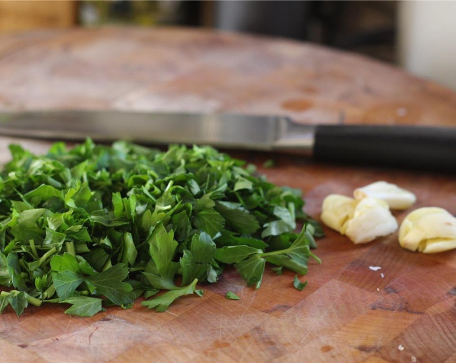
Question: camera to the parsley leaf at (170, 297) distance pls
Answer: 361 mm, roughly.

